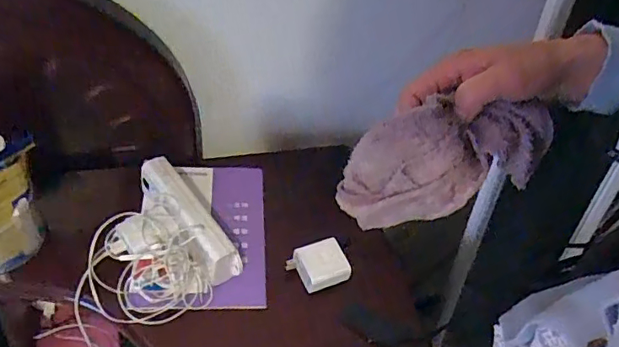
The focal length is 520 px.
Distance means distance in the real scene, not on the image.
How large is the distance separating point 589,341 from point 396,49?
520 mm

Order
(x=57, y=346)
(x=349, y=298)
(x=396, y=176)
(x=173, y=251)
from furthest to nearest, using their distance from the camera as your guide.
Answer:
(x=57, y=346) > (x=349, y=298) > (x=173, y=251) > (x=396, y=176)

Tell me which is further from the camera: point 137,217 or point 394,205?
point 137,217

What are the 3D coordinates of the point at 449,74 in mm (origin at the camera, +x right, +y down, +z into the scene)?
(105, -75, 391)

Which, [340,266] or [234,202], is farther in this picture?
[234,202]

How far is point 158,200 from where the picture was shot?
602mm

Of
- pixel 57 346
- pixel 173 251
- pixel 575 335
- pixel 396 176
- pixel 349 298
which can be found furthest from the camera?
pixel 57 346

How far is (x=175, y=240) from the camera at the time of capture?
22.77 inches

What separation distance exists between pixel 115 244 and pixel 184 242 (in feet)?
0.268

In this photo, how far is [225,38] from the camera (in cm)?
62.5

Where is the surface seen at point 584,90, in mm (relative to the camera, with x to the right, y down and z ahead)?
(212, -64, 400)

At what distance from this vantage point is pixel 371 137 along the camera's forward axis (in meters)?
0.379

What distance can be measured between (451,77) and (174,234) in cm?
35.9

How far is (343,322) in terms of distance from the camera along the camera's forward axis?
2.102ft

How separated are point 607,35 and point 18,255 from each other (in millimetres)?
613

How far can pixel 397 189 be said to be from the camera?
378mm

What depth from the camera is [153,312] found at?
57.5cm

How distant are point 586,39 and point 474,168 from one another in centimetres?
12.9

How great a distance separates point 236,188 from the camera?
2.298ft

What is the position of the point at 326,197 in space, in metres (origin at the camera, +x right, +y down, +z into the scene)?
(0.023, 0.032, 0.692)

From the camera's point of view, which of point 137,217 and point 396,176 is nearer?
point 396,176

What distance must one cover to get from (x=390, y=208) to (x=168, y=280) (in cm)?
30.3

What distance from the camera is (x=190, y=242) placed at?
579mm
